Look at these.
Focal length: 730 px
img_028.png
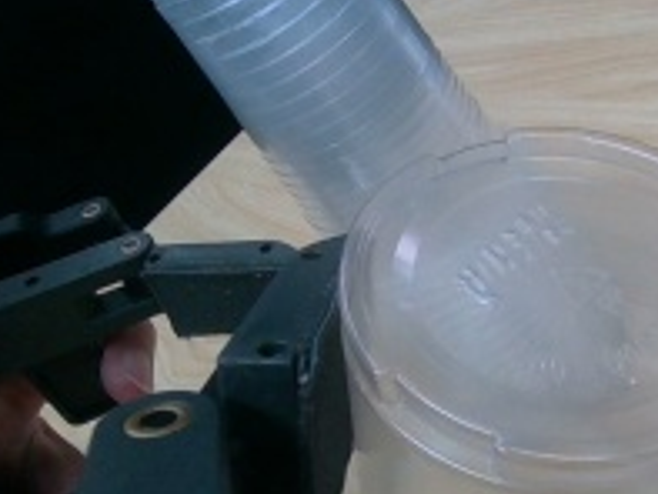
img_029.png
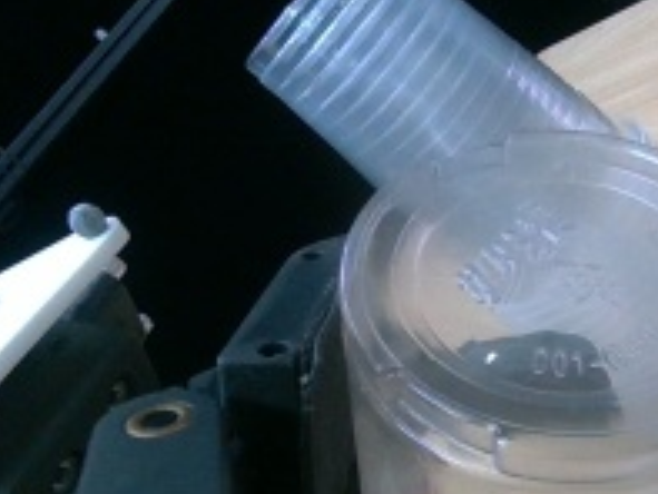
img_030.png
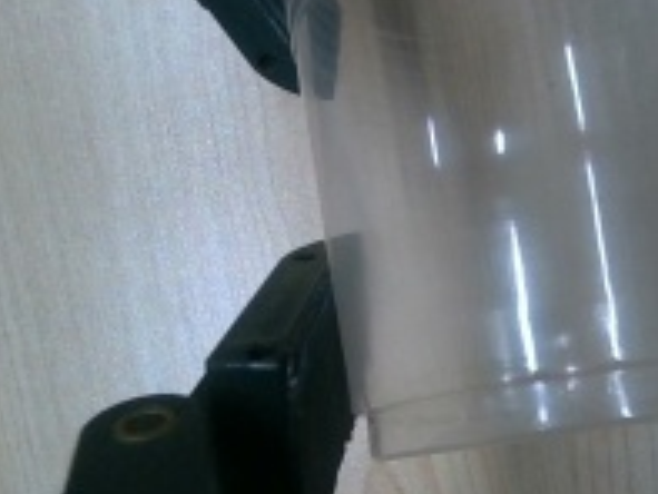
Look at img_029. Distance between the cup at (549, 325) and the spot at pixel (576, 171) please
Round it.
approx. 1 inch
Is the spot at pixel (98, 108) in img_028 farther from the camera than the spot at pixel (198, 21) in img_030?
yep
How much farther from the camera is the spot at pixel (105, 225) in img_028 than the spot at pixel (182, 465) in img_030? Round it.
5 inches
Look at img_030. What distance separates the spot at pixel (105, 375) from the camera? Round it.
approx. 7 inches
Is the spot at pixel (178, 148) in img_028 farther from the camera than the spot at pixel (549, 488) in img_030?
yep
